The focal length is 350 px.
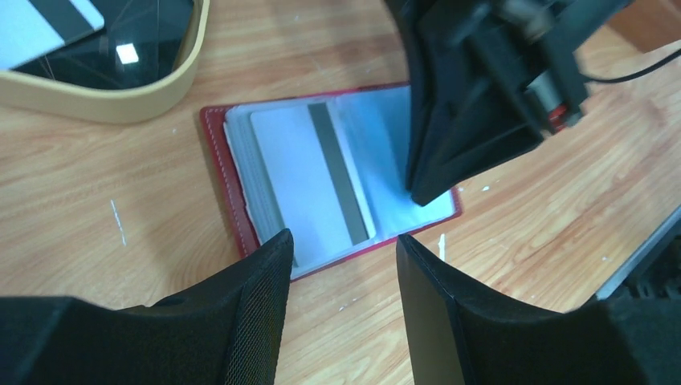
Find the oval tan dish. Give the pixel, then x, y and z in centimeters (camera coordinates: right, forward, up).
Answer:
[105,103], at (-9.5, 13.5, 3.7)

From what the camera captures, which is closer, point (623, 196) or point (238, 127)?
point (238, 127)

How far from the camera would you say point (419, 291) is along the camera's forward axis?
0.10 m

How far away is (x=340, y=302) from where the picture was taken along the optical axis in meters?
0.21

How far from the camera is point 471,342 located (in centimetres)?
6.1

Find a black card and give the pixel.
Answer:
[137, 47]

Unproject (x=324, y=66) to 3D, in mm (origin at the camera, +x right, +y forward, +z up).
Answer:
(-14, 224, 84)

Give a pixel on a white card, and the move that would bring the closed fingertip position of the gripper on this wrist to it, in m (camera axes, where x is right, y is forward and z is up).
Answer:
(309, 180), offset (-0.020, 0.043, 0.027)

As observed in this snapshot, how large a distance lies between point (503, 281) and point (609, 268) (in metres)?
0.15

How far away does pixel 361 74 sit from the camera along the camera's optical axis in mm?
236

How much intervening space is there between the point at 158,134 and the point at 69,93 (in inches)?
2.00

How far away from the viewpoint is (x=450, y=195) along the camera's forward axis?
250mm

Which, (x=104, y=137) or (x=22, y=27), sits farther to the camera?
(x=104, y=137)

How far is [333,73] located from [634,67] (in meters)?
0.41

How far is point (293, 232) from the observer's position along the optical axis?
0.602 feet

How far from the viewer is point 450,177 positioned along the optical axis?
0.21m

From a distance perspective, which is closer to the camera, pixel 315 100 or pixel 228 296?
pixel 228 296

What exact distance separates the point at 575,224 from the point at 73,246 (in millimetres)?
374

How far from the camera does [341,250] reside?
0.641 ft

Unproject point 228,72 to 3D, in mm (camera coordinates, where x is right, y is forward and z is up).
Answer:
(-67, 196, 70)
